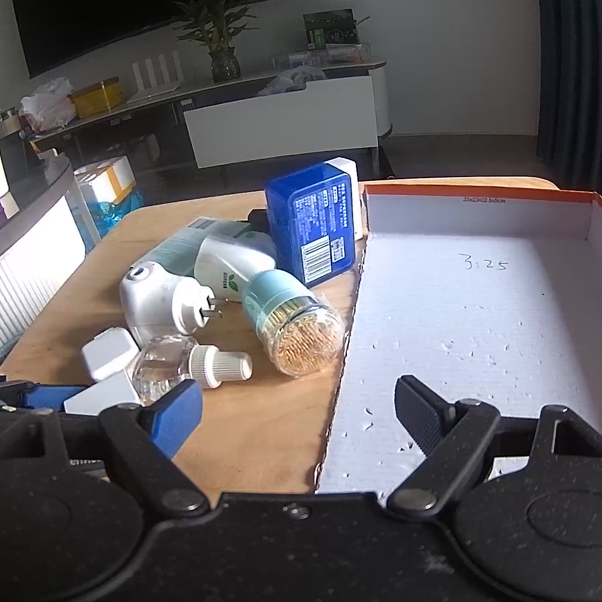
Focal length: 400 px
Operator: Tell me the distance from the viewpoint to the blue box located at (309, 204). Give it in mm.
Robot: ~271 millimetres.
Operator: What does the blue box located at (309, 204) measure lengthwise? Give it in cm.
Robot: ~8.7 centimetres.
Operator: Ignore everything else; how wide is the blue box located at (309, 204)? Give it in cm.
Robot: ~6.2 centimetres.
